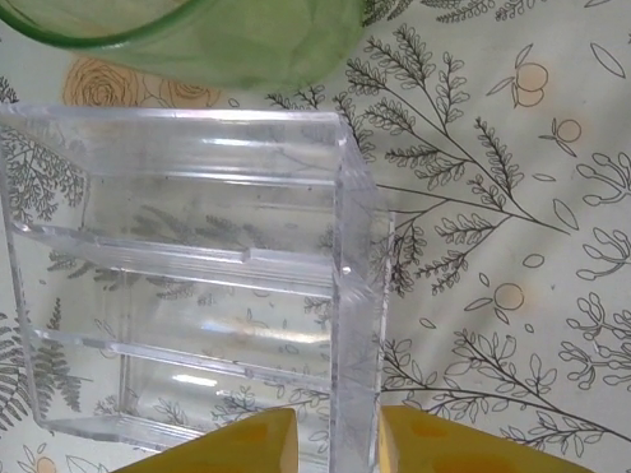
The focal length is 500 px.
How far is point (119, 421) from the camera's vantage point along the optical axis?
0.209m

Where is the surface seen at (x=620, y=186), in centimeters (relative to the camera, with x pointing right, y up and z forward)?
(9.2, 1.5, 14.7)

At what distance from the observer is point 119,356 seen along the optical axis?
0.208 meters

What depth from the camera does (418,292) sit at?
168mm

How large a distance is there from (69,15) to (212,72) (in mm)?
38

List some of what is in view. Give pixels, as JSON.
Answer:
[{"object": "clear plastic box", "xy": [175, 281]}]

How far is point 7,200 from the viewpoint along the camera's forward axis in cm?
22.3

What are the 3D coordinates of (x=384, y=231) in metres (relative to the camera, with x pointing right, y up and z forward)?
(0.024, 0.002, 0.170)

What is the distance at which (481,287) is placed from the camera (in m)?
0.161

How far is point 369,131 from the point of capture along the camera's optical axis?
17.1 cm

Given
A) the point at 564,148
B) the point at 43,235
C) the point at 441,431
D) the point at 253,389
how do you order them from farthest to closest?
1. the point at 43,235
2. the point at 253,389
3. the point at 564,148
4. the point at 441,431

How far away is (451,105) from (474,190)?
0.095 feet

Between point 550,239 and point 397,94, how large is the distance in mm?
68

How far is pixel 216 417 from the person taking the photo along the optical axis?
19.4cm

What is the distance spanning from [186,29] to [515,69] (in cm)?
10.8

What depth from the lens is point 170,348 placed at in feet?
0.652

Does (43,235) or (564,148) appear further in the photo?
(43,235)

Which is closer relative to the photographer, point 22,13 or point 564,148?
point 22,13
